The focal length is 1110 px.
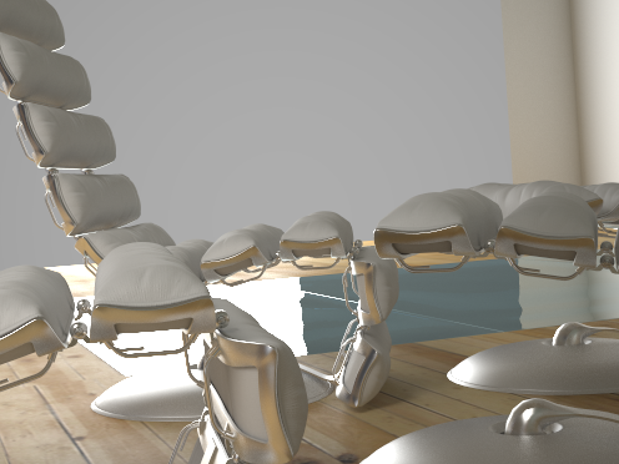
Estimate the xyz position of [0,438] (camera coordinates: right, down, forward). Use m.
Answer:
(-0.61, 0.41, 2.20)

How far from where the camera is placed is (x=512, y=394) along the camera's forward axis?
91.6 inches

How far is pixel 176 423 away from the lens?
7.34ft

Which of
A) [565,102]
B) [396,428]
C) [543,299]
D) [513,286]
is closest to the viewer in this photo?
[396,428]

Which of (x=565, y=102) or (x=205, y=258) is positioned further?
(x=565, y=102)

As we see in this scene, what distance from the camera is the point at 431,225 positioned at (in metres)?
1.48

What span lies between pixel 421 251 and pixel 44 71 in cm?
117

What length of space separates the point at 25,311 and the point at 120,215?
1475 mm

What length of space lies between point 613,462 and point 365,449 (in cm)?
49

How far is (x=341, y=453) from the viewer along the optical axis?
1914 mm

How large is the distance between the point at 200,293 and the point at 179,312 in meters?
0.03

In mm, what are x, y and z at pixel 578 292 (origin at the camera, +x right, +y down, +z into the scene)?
(994, 222, 4139)

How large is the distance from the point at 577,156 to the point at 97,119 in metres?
7.13

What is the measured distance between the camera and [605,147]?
890 centimetres

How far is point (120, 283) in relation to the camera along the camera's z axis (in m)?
1.13

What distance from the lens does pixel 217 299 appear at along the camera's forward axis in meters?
1.64

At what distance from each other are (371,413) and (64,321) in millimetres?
1035

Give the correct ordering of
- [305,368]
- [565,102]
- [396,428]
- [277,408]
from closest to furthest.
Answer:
[277,408], [396,428], [305,368], [565,102]

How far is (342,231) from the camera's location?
2364 millimetres

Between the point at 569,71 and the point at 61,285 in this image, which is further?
the point at 569,71

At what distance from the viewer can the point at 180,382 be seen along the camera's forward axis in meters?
2.39

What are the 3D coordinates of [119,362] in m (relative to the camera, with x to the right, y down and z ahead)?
(-0.53, 0.36, 3.10)

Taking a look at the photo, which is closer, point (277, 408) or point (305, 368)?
point (277, 408)
